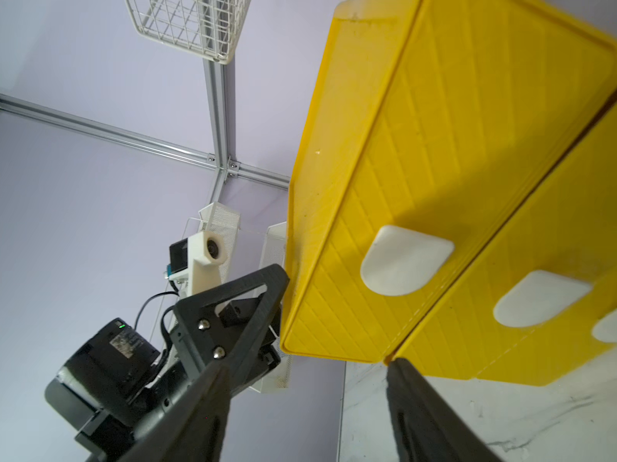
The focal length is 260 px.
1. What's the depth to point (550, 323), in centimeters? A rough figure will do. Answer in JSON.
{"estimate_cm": 16}
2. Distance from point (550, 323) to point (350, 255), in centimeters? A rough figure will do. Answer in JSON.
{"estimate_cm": 14}
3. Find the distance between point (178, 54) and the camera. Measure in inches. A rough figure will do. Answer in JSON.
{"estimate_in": 18}
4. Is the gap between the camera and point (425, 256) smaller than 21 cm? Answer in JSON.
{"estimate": true}
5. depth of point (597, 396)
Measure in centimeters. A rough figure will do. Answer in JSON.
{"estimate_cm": 19}
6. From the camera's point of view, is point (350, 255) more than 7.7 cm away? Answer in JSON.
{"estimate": true}
